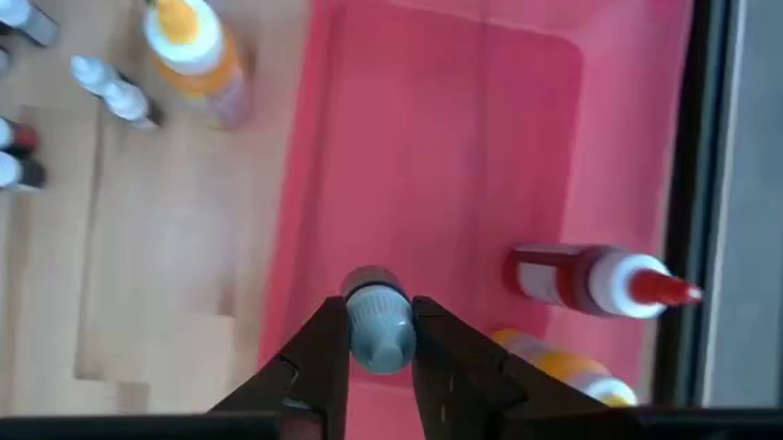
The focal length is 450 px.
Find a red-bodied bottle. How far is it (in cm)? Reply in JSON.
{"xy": [590, 280], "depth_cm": 19.9}
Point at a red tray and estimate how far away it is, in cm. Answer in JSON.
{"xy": [459, 152], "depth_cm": 27.9}
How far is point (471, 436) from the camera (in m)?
0.069
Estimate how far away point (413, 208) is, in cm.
27.7
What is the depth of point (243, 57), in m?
0.266
